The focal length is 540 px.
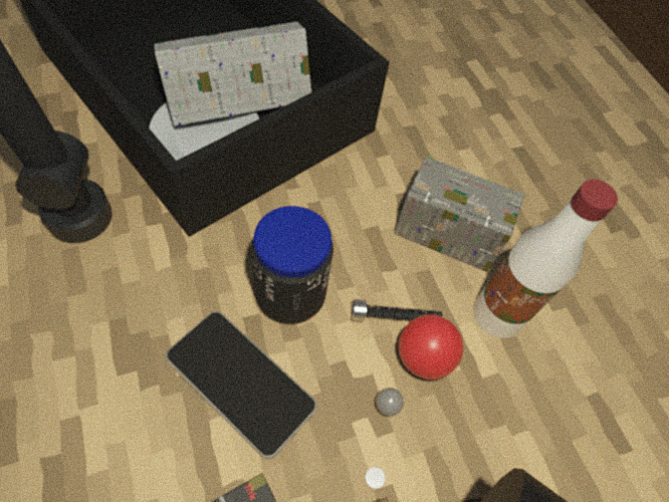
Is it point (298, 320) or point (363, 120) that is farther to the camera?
point (363, 120)

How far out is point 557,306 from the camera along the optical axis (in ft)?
2.099

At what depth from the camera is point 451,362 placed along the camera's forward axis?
1.755ft

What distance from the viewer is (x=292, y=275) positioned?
0.502m

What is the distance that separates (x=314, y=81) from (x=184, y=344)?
17.10 inches

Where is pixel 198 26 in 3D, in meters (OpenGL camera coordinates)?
(-0.212, 0.349, -0.836)

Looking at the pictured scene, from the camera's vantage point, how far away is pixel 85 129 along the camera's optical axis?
0.714 m

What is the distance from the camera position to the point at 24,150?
0.509 meters

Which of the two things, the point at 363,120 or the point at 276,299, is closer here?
the point at 276,299

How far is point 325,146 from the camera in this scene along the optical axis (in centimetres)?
70.0

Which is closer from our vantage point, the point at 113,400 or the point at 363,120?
the point at 113,400

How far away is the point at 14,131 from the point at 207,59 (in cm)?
25.0

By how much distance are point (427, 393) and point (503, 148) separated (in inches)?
14.94

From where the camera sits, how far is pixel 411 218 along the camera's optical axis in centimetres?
63.2

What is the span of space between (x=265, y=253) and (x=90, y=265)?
0.243 m

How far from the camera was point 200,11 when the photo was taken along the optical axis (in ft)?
2.806

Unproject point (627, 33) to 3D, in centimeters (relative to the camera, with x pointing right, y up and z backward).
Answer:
(132.5, 98.3, -244.3)

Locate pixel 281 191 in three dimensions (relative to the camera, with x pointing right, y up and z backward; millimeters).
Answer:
(-68, 76, -690)

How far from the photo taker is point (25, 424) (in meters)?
0.519

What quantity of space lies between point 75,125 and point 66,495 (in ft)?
1.521

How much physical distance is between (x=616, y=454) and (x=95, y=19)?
2.877ft
